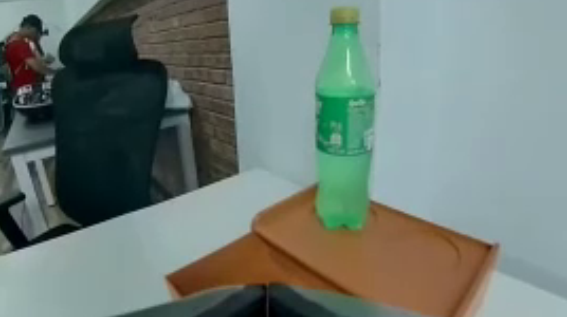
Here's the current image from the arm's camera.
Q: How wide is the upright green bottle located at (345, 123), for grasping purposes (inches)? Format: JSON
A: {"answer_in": 2}
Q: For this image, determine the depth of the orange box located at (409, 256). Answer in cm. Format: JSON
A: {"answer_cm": 30}
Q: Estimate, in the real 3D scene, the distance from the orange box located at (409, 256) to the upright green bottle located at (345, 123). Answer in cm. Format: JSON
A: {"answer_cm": 15}
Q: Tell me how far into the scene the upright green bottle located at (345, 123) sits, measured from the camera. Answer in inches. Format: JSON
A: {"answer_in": 12}
